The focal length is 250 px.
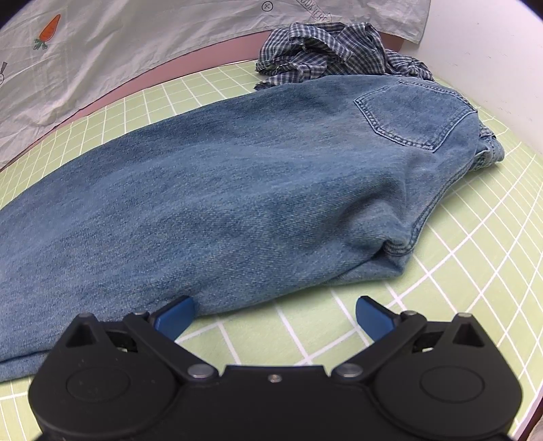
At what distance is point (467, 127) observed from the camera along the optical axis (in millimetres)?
192

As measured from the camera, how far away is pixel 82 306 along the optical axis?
131 mm

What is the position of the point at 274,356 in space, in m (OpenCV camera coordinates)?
(-0.001, 0.073, 0.142)

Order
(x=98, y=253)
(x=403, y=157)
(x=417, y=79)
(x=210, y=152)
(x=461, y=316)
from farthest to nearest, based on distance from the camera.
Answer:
(x=417, y=79) → (x=210, y=152) → (x=403, y=157) → (x=98, y=253) → (x=461, y=316)

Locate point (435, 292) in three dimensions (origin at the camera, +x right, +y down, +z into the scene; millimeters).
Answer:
(122, 44, 163)

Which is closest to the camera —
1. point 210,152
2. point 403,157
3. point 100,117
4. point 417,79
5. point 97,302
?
point 97,302

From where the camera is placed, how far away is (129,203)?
17.7 cm

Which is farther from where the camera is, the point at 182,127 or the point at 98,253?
the point at 182,127

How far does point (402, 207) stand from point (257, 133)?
16.2cm

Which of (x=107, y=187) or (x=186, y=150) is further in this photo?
(x=186, y=150)

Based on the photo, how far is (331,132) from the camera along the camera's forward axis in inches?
9.69

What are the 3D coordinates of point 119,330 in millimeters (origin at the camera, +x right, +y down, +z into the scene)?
(-56, 34, 73)

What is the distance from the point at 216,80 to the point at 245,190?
0.328 meters

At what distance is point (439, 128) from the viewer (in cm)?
21.1

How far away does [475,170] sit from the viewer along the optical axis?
25.5 cm

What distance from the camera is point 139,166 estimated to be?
0.209 m

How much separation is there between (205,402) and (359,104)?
320mm

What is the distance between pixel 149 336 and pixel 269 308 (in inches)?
3.88

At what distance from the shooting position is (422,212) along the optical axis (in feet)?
0.571

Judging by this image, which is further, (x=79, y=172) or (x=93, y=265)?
(x=79, y=172)

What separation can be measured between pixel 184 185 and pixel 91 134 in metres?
0.273

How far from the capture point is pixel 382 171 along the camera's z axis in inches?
6.31

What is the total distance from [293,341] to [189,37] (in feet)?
1.744
